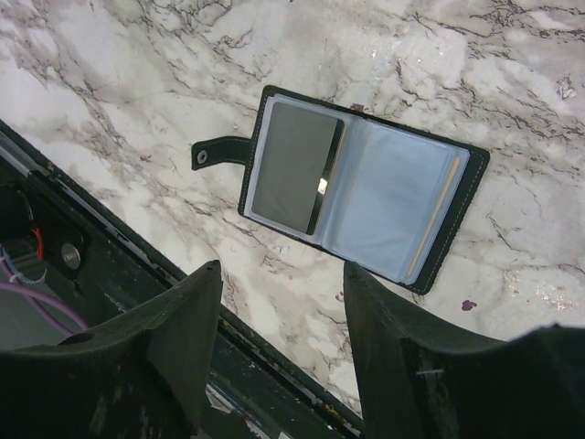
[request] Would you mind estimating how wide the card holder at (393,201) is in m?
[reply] Probably around 0.103 m.
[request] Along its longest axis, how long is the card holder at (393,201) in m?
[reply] Best guess, 0.157 m.
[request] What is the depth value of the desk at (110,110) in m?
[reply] Looks like 0.330 m.
